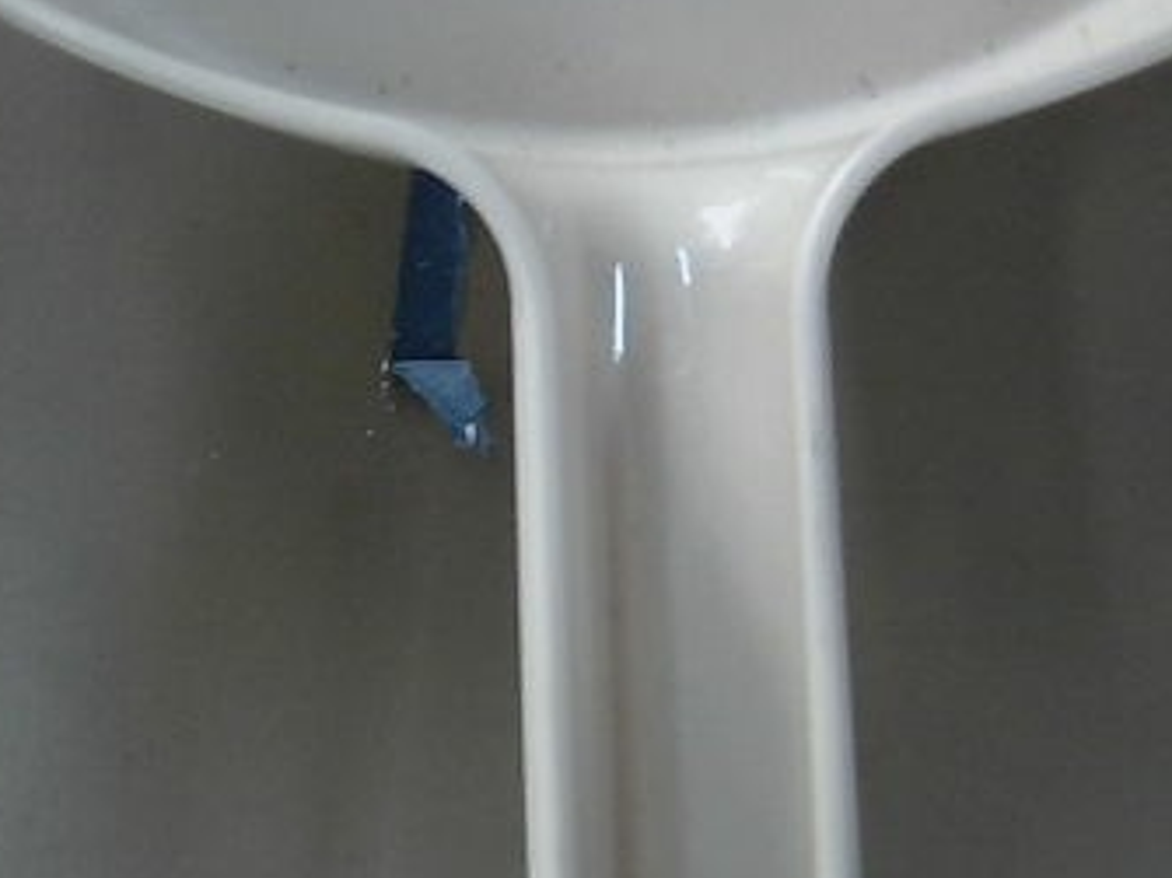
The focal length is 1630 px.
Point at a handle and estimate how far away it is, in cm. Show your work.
Pixel: (690, 823)
Opposite edges: (526, 777), (851, 768)
Apparent size = sqrt((851 - 526)**2 + (777 - 768)**2) = 325 px
Physical size ~ 3.0 cm
Depth = focal length * physical size / apparent size = 1630 * 3.0 / 325 = 15.0 cm
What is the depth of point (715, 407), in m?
0.160
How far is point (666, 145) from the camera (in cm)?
16.9
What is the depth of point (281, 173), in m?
0.255
